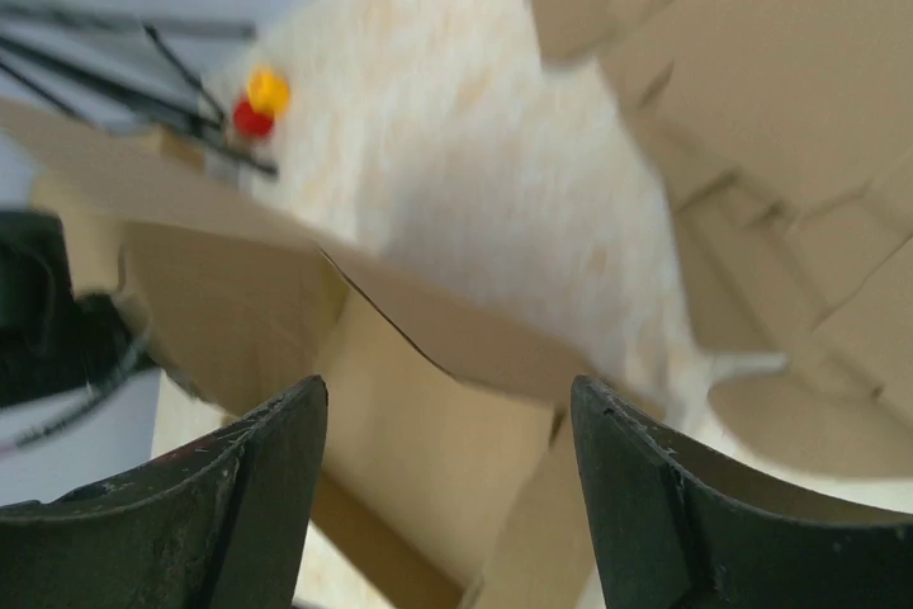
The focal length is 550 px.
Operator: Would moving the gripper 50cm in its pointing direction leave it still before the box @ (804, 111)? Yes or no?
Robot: no
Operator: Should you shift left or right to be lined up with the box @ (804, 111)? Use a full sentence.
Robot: With respect to the fingers, the box @ (804, 111) is located on the right.
